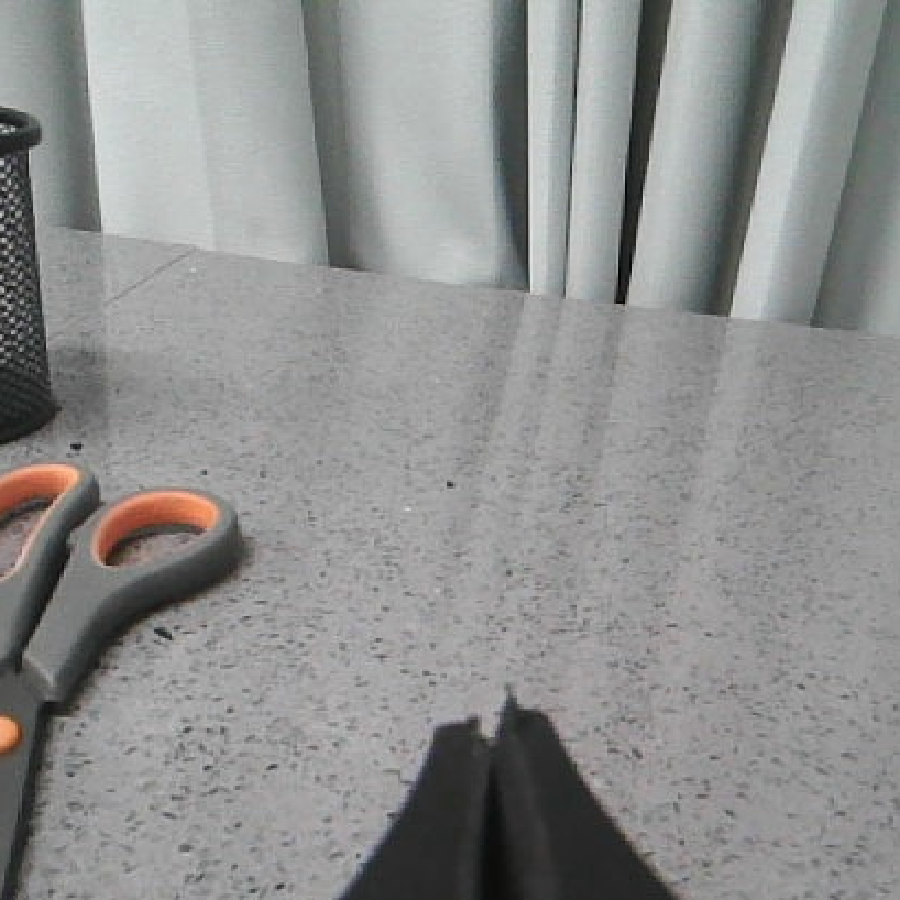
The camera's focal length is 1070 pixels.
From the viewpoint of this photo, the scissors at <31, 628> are 10.0 in away.
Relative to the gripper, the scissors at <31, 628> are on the left.
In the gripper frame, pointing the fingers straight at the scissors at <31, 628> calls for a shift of 4.3 in to the left and 1.8 in down.
